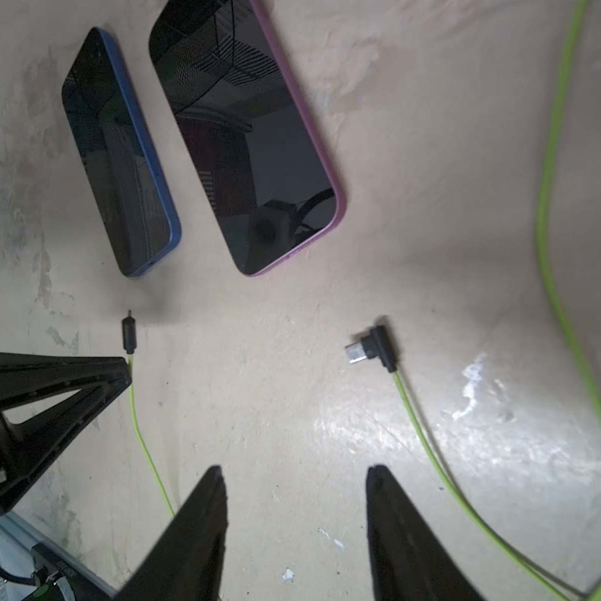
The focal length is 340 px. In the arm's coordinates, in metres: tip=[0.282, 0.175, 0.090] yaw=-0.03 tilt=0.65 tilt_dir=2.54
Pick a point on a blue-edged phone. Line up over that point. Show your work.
Blue-edged phone: pixel (117, 151)
Going straight down, the gripper lands at: (388, 394)
Error right in the picture: about -0.197 m
Error up in the picture: about 0.127 m
Picture right, in the arm's axes = (cos(yaw), sin(yaw)) = (cos(-0.03), sin(-0.03)) = (1.000, -0.030)
Picture up, in the arm's axes = (-sin(yaw), cos(yaw)) = (0.030, 1.000)
Move = error right * picture right + error up * picture up = -0.197 * (1.000, -0.030) + 0.127 * (0.030, 1.000) = (-0.193, 0.133) m
Target = tip + move = (0.282, 0.175) + (-0.193, 0.133) = (0.089, 0.308) m
Distance to move = sqrt((-0.193)^2 + 0.133^2) = 0.234 m
Lined up before the move (within 0.02 m)? 0.234 >= 0.02, so no
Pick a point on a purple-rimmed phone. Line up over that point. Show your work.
Purple-rimmed phone: pixel (247, 128)
Going straight down, the gripper lands at: (388, 394)
Error right in the picture: about -0.077 m
Error up in the picture: about 0.122 m
Picture right, in the arm's axes = (cos(yaw), sin(yaw)) = (cos(-0.03), sin(-0.03)) = (1.000, -0.030)
Picture up, in the arm's axes = (-sin(yaw), cos(yaw)) = (0.030, 1.000)
Move = error right * picture right + error up * picture up = -0.077 * (1.000, -0.030) + 0.122 * (0.030, 1.000) = (-0.073, 0.124) m
Target = tip + move = (0.282, 0.175) + (-0.073, 0.124) = (0.209, 0.299) m
Distance to move = sqrt((-0.073)^2 + 0.124^2) = 0.144 m
Lined up before the move (within 0.02 m)? 0.144 >= 0.02, so no
